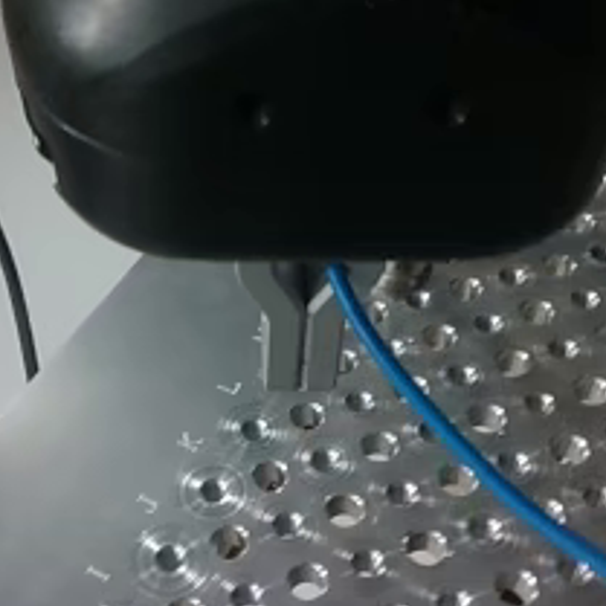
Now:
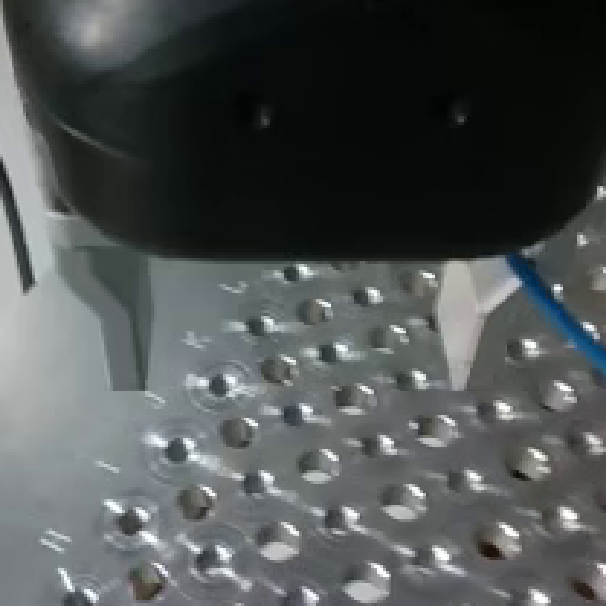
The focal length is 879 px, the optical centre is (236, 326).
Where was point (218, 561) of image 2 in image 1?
[251, 598]
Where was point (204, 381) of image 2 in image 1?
[236, 425]
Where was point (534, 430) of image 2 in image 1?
[552, 482]
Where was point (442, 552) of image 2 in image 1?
[464, 597]
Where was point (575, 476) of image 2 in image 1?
[592, 529]
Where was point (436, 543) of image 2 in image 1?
[459, 588]
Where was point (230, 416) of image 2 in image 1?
[262, 459]
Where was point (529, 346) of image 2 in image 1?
[546, 400]
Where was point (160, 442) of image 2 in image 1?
[195, 482]
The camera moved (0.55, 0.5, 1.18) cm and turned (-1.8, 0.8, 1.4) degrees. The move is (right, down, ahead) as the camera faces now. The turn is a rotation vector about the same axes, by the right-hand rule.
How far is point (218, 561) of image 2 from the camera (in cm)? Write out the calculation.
Same point in image 1: (251, 598)
Lens distortion: small
Corrected for the turn = (251, 598) rotated by (1.8, -0.8, -1.4) degrees = (245, 568)
Disparity in x = 245 − 218 = 27 px
Pixels from centre = 245 − 236 = 9 px
Depth = (focal length × move right − pixels from centre × move ahead) ÷ disparity = (879 × 0.55 − 9 × 1.18) ÷ 27 = (483.45 − 10.62) ÷ 27 = 472.83 ÷ 27 = 17.5 cm
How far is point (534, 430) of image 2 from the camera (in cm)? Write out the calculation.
Same point in image 1: (552, 482)
Lens distortion: small
Corrected for the turn = (552, 482) rotated by (1.8, -0.8, -1.4) degrees = (540, 445)
Disparity in y = 445 − 430 = 15 px
Pixels from centre = 445 − 326 = 119 px
Depth = (focal length × move down − pixels from centre × move ahead) ÷ disparity = (879 × 0.5 − 119 × 1.18) ÷ 15 = (439.5 − 140.42) ÷ 15 = 299.08 ÷ 15 = 19.9 cm
